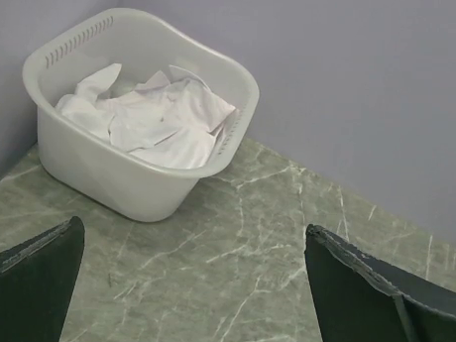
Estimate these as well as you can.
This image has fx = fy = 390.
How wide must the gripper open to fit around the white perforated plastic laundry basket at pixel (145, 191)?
~28.6 centimetres.

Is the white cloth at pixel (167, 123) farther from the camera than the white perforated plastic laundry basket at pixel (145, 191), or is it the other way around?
The white cloth.

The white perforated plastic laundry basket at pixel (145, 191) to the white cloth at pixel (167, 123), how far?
~21.3 centimetres.

